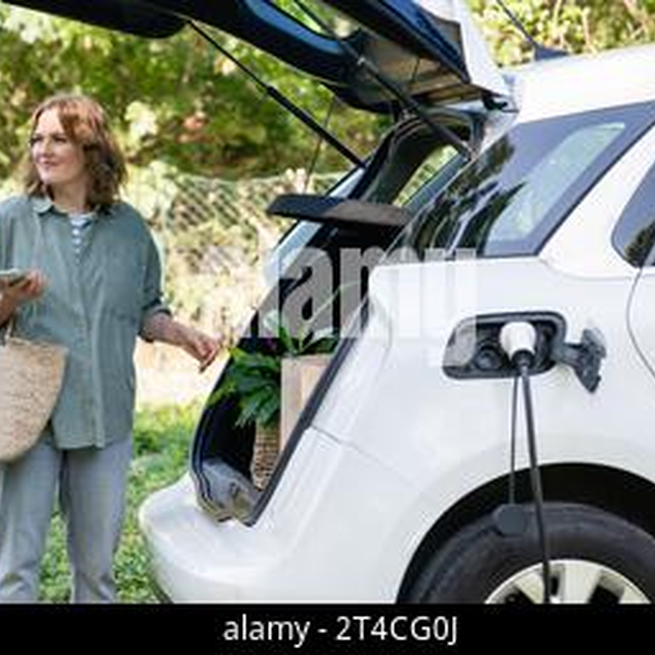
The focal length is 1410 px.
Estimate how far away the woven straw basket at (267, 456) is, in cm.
390.8
